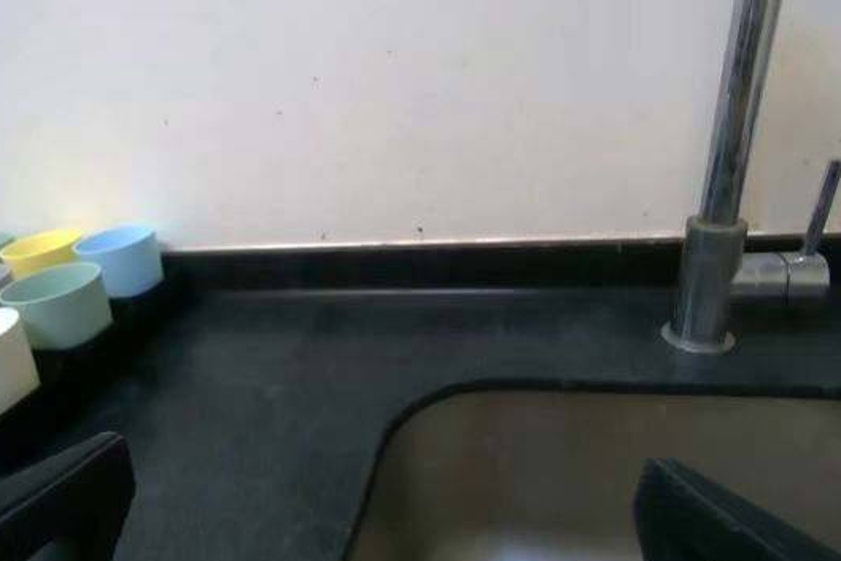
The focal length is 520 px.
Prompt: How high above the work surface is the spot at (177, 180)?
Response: 12.0 cm

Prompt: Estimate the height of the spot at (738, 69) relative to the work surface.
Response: 18.9 cm

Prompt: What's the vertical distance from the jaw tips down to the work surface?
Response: 16.8 cm

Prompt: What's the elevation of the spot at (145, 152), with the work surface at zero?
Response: 15.0 cm

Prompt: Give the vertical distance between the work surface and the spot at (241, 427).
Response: 0.0 cm

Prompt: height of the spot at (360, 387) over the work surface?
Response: 0.0 cm

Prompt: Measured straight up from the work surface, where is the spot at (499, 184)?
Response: 9.6 cm

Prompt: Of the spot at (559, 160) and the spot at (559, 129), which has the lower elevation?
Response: the spot at (559, 160)

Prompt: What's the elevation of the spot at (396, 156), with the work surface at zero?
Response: 12.8 cm

